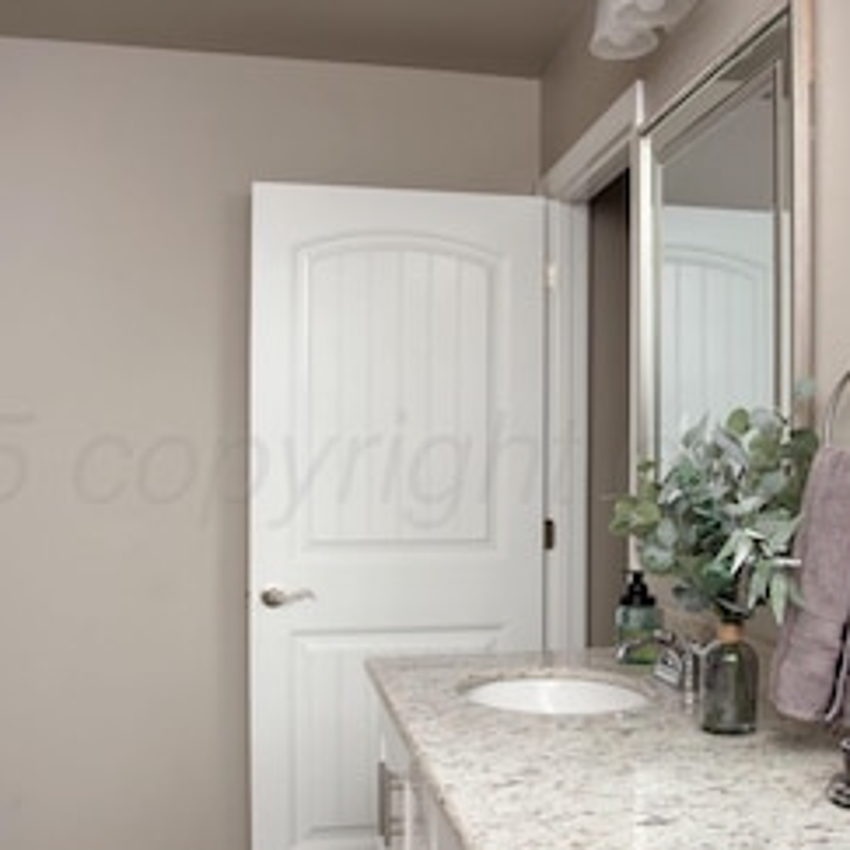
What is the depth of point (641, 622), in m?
2.230
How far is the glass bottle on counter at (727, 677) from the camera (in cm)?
161.2
